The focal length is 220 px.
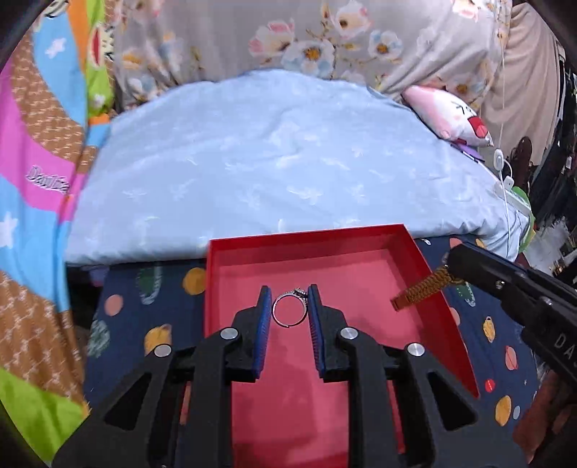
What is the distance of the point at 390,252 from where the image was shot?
285 millimetres

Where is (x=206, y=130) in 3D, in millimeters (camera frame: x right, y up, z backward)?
(-181, 229, -429)

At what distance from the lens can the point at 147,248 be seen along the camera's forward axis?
226 millimetres

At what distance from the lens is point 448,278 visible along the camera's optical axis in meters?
0.106

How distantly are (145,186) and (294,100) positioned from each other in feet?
1.770

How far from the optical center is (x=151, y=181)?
296 mm

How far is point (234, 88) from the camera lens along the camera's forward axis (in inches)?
26.37

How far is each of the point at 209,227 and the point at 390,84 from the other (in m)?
1.011

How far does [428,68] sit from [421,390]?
3.755 feet

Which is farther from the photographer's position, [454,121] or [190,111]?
[454,121]

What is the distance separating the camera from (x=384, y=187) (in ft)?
1.134

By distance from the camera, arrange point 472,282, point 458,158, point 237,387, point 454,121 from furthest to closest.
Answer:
point 454,121, point 458,158, point 237,387, point 472,282

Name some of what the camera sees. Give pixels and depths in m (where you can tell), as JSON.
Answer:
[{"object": "gold bracelet", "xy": [420, 290]}, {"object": "light blue quilt", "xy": [281, 162], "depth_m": 0.356}, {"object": "red tray", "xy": [364, 284], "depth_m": 0.254}, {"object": "silver ring", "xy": [289, 310]}]

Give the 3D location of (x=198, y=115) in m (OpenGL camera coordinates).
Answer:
(-0.245, 0.323, -0.503)

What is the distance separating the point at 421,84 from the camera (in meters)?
0.706

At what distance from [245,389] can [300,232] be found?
18.4 centimetres

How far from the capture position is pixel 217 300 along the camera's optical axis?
22.4 centimetres

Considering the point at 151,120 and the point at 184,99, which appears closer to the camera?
the point at 151,120
